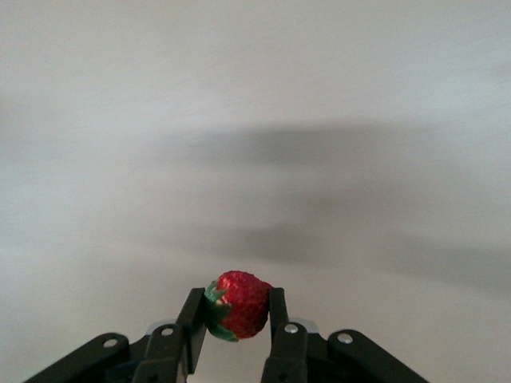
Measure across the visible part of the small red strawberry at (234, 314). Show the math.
True size ≈ 3.2 cm
Edge pixels: (231, 340), (240, 271)
Apparent size = √((240 - 231)² + (340 - 271)²) = 70 px
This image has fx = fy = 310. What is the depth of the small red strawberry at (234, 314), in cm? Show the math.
Distance from the camera = focal length · true size / apparent size = 310 · 3.2 / 70 = 14.2 cm
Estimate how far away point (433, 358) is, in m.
0.237
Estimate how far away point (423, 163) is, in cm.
21.1
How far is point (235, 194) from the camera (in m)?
0.278
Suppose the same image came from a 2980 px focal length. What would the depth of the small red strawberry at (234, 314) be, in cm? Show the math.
Distance from the camera = focal length · true size / apparent size = 2980 · 3.2 / 70 = 136.2 cm
